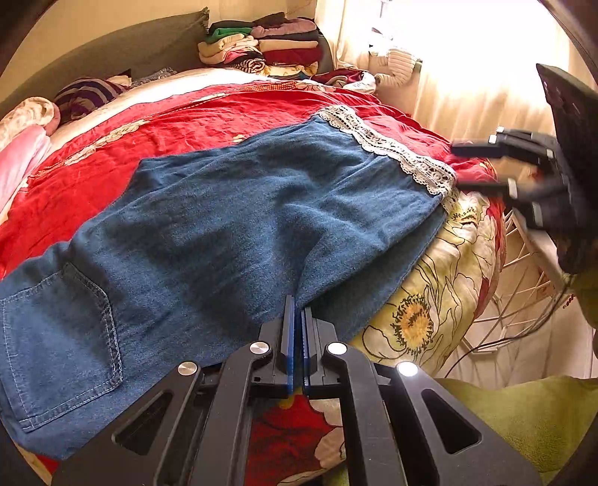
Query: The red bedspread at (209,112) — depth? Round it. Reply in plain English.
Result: The camera's distance to the red bedspread at (209,112) comes out to 0.35m.
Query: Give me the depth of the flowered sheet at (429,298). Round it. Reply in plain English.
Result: The camera's distance to the flowered sheet at (429,298) comes out to 0.15m.
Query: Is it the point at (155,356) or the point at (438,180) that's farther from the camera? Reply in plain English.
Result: Of the point at (155,356) and the point at (438,180), the one farther from the camera is the point at (438,180).
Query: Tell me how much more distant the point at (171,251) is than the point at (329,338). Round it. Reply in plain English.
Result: Measured from the camera, the point at (171,251) sits behind the point at (329,338) by 0.05m.
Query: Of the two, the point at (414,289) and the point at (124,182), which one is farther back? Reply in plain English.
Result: As for the point at (414,289) and the point at (124,182), the farther away is the point at (124,182).
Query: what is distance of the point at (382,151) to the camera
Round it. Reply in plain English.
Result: The point at (382,151) sits 0.24m from the camera.
